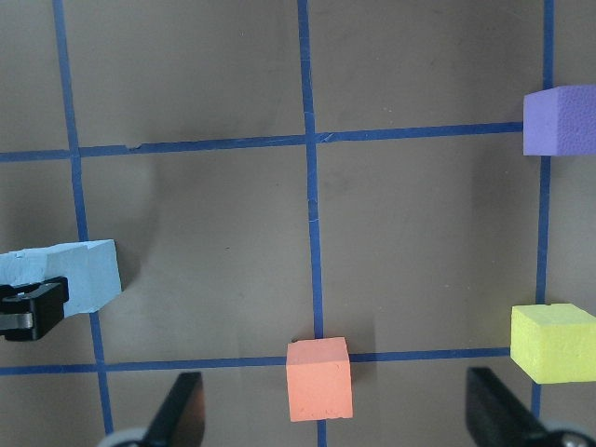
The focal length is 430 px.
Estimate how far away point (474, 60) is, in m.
0.422
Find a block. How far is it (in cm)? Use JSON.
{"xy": [318, 363], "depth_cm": 40.9}
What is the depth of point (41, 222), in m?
0.456
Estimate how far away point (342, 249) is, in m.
0.454
